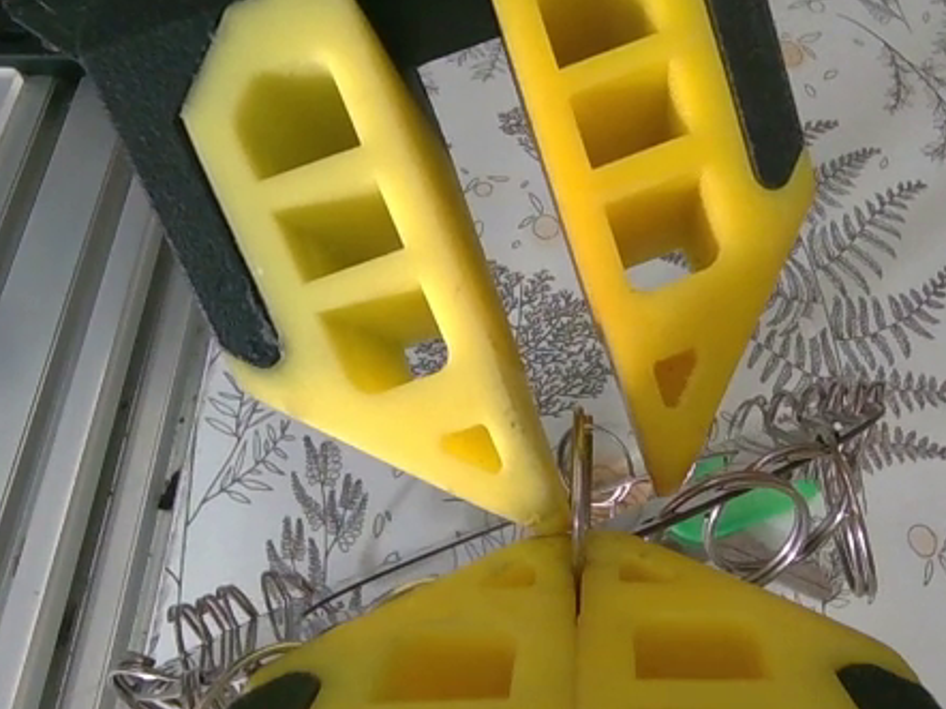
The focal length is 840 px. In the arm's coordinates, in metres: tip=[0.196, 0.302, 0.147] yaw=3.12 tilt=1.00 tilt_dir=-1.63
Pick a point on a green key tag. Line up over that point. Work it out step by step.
Green key tag: pixel (745, 502)
Where the gripper would land: (539, 684)
Gap right in the picture ≈ 0.053 m
Gap up in the picture ≈ 0.041 m
Picture right, in the arm's axes = (cos(yaw), sin(yaw)) = (cos(3.12), sin(3.12)) = (-1.000, 0.022)
Picture up, in the arm's axes = (-sin(yaw), cos(yaw)) = (-0.022, -1.000)
Move = gap right × picture right + gap up × picture up = 0.053 × (-1.000, 0.022) + 0.041 × (-0.022, -1.000) = (-0.054, -0.040) m
Target = tip + move = (0.196, 0.302) + (-0.054, -0.040) = (0.142, 0.262) m
Length of the move = √((-0.054)² + (-0.040)²) = 0.067 m
Lined up already (within 0.02 m)? 0.067 ≥ 0.02, so no
